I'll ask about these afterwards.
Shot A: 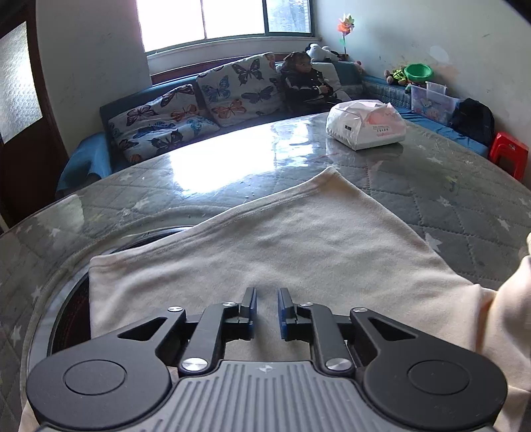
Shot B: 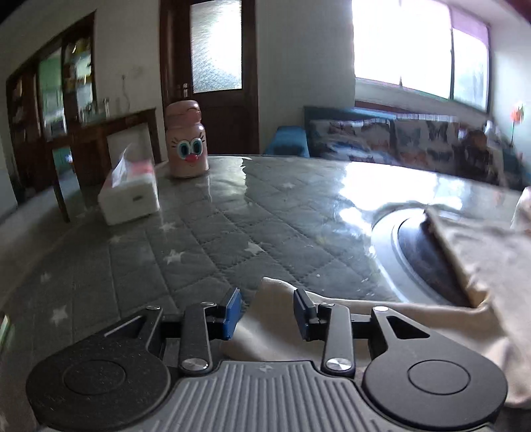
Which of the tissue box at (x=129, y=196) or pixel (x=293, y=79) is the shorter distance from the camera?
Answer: The tissue box at (x=129, y=196)
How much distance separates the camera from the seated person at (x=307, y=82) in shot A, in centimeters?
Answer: 156.7 cm
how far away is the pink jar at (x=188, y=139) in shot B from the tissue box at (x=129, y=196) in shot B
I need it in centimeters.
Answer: 17.6 cm
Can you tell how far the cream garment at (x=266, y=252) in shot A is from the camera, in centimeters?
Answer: 20.9 cm
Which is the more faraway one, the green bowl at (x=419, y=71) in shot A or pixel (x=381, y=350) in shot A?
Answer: The green bowl at (x=419, y=71) in shot A
